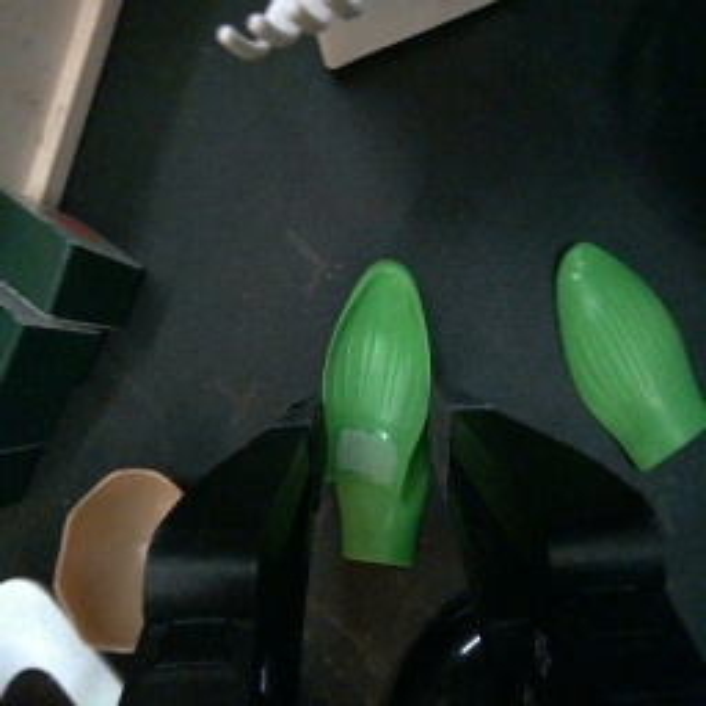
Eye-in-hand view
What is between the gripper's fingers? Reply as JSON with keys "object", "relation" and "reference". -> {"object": "green leaf-shaped toy piece", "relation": "between", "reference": "gripper fingers"}
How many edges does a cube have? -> Twelve edges
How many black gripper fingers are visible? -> Two
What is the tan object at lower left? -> It is a hollow, cup-like tan piece with angular edges.
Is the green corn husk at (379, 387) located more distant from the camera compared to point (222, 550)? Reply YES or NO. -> YES
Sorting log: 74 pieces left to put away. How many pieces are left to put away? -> There are 74 pieces left to put away.
